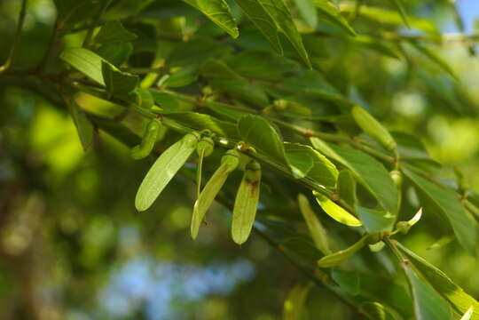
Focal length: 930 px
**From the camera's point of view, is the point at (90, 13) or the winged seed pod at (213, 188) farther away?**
the point at (90, 13)

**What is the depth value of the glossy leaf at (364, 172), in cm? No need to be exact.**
~40 cm

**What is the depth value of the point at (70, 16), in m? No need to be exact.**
~0.47 m

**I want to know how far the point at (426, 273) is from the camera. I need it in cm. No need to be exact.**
~39 cm

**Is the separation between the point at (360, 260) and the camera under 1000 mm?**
yep

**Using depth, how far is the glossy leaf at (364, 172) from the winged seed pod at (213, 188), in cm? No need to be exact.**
~7 cm

